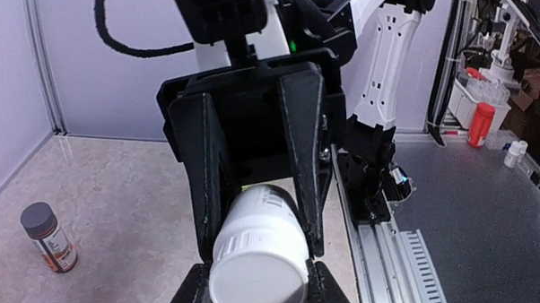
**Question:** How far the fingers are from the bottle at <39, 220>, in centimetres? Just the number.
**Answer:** 39.4

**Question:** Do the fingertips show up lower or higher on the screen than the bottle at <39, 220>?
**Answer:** lower

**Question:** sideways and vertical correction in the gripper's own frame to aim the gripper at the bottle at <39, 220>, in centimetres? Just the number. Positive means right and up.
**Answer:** (-29.1, -18.7)

